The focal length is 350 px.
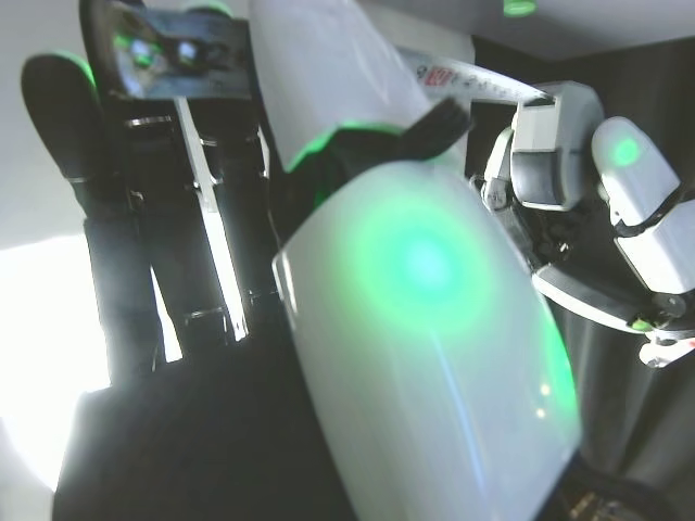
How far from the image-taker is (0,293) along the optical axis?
28.8 cm

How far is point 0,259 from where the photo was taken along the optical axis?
0.281 m
